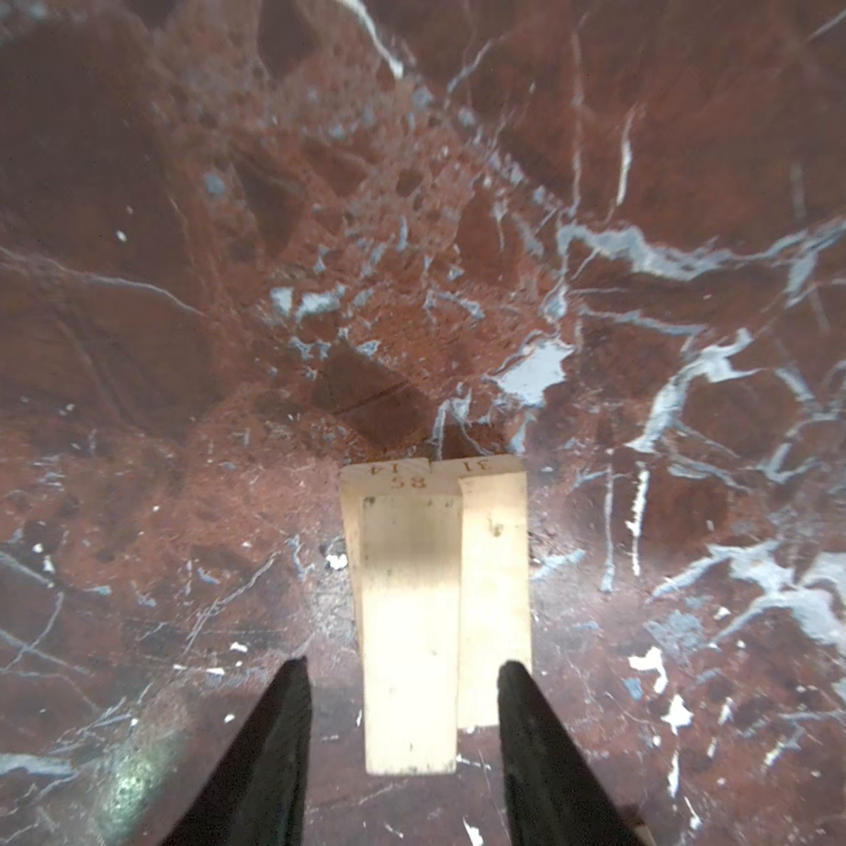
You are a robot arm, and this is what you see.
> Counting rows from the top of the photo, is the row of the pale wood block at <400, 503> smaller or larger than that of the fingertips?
smaller
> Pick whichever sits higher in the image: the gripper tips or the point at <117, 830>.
the gripper tips
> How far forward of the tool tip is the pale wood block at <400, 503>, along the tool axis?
roughly 3 centimeters
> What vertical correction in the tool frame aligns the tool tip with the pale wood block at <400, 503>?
2 centimeters up
